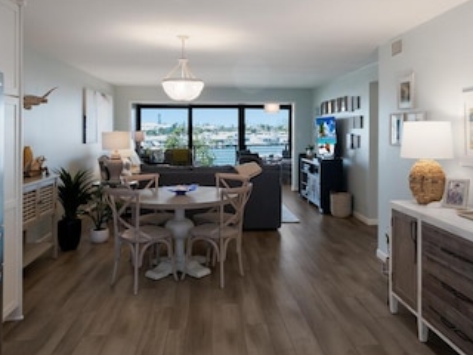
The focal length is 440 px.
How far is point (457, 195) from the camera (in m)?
3.24
